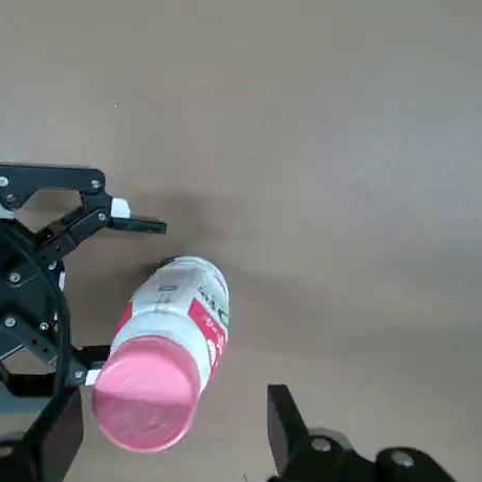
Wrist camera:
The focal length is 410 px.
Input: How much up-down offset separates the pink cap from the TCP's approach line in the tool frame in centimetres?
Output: Up 0.8 centimeters
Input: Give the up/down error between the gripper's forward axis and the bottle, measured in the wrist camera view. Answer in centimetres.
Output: Up 1.9 centimeters
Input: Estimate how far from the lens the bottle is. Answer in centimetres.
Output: 15.7 centimeters
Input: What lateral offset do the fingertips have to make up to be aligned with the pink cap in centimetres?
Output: Left 1.0 centimeters
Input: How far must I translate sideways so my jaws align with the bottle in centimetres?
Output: Left 0.3 centimeters
